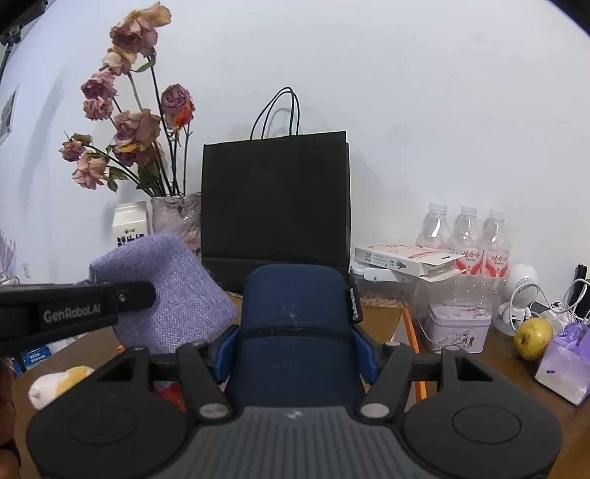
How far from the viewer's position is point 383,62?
394 millimetres

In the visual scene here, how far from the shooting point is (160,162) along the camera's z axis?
1.417ft

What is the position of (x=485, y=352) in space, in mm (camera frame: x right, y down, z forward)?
(310, 141, 353)

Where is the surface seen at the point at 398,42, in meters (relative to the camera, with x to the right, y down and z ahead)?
(0.199, -0.435, 0.372)

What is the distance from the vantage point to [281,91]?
0.462 metres

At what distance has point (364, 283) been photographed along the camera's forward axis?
1.348ft

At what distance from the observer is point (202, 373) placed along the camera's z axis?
0.243ft

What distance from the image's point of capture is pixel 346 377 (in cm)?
10.7

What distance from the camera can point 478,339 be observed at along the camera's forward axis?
0.353 meters

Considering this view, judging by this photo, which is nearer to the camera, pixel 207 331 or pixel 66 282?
pixel 207 331

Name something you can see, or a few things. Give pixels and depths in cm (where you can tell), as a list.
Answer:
- tin (457, 327): 35.6 cm
- yellow-green apple (532, 337)
- purple pouch (173, 294): 18.6 cm
- flat packet box (401, 259): 36.1 cm
- navy blue fabric case (297, 324): 12.4 cm

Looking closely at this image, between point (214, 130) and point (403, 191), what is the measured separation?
1.320 feet

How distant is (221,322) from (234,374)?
4.20 inches

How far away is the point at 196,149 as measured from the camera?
1.756ft

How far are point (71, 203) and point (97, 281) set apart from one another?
0.898 meters

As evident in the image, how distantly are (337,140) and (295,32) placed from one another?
0.318 meters

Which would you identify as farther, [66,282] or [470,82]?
[66,282]

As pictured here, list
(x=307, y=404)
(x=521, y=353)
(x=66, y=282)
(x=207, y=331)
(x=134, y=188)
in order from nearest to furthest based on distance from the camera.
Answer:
(x=307, y=404)
(x=207, y=331)
(x=521, y=353)
(x=134, y=188)
(x=66, y=282)
